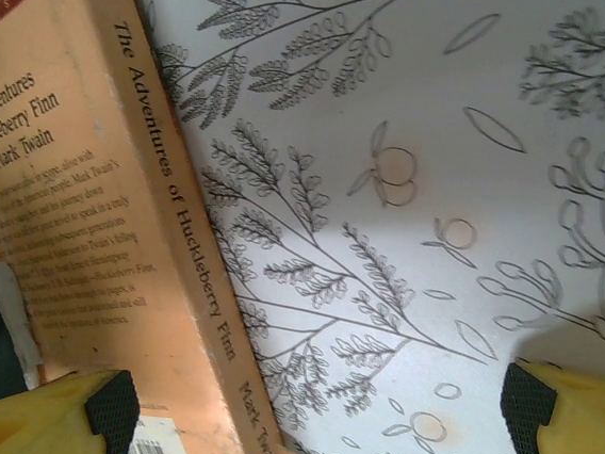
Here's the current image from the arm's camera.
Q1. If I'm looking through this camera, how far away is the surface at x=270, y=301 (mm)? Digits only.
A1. 126

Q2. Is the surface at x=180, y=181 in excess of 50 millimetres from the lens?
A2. Yes

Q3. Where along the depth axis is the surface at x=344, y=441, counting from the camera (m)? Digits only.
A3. 0.126

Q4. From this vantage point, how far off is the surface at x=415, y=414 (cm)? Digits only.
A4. 10.9

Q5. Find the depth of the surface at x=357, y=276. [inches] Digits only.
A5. 4.2

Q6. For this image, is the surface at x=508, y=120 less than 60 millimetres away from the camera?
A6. No

